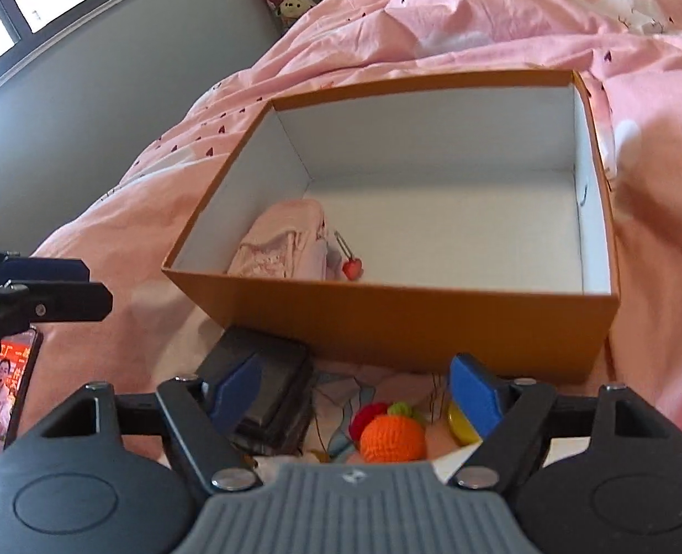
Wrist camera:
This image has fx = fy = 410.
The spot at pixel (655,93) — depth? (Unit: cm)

about 24.3 cm

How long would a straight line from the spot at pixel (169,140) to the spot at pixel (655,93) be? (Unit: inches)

about 25.2 in

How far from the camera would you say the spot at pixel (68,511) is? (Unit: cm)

about 4.3 cm

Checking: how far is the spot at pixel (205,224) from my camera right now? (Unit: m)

about 0.332 m

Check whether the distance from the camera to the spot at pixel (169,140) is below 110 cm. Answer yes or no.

yes

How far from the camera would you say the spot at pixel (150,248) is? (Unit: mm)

about 348 mm

